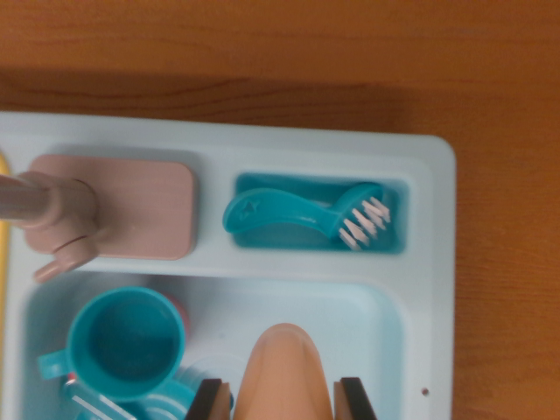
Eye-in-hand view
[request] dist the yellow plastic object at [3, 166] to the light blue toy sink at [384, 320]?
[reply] 9.0 inches.
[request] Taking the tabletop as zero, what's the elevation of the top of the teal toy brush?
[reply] 4.3 inches.
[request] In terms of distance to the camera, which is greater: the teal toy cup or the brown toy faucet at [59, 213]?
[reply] The teal toy cup.
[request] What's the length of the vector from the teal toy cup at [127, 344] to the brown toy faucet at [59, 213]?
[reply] 4.7 inches.
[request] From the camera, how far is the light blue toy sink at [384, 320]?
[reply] 12.7 inches.
